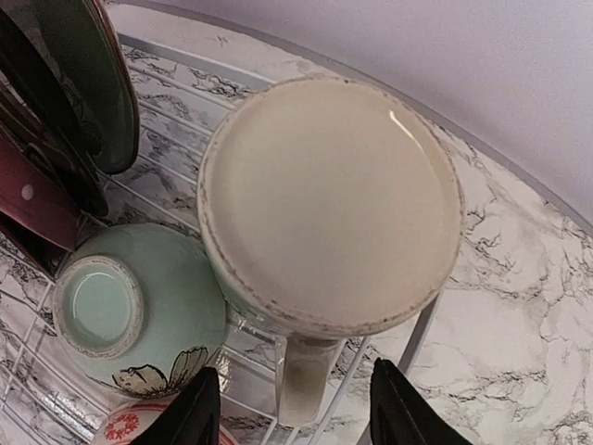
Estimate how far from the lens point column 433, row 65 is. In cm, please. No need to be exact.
Approximately 25 cm.
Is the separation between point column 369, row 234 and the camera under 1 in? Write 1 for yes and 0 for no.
0
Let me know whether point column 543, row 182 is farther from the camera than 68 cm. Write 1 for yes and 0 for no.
0
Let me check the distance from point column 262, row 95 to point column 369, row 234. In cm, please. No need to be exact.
About 5 cm, straight-line.
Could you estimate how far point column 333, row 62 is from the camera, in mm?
Roughly 290 mm.
